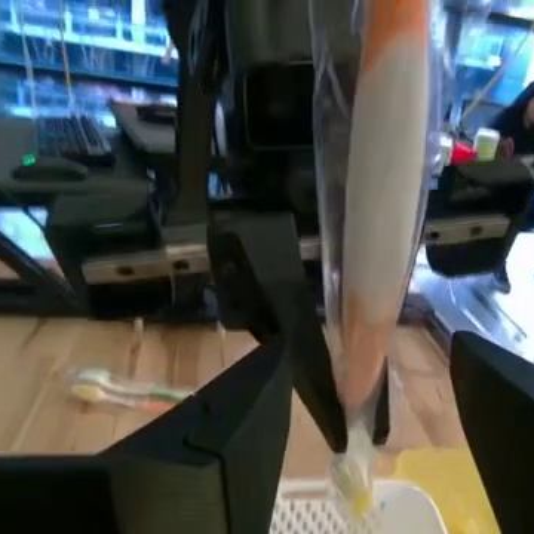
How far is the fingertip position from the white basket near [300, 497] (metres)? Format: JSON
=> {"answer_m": 0.266}
